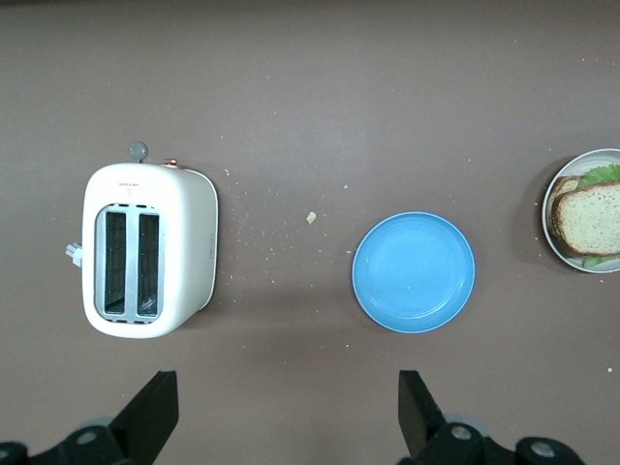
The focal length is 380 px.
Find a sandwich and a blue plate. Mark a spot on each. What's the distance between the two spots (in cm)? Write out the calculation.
Sandwich: at (582, 212), depth ≈ 56.6 cm
Blue plate: at (414, 268), depth ≈ 62.2 cm
Gap across the image ≈ 25.9 cm
Depth gap = 62.2 - 56.6 = 5.6 cm
Distance = √(gap across the image² + depth gap²) = √(25.9² + 5.6²) = 26.5 cm
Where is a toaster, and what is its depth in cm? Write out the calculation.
Position in the image: (145, 257)
Edge pixels: (138, 338), (145, 146)
Apparent size = √((145 - 138)² + (338 - 146)²) = 192 px
Actual size ≈ 24.2 cm
Distance from the camera = focal length · actual size / apparent size = 380 · 24.2 / 192 = 47.9 cm
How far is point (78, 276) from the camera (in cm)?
63.1
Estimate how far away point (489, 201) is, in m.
0.62
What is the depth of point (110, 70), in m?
0.60
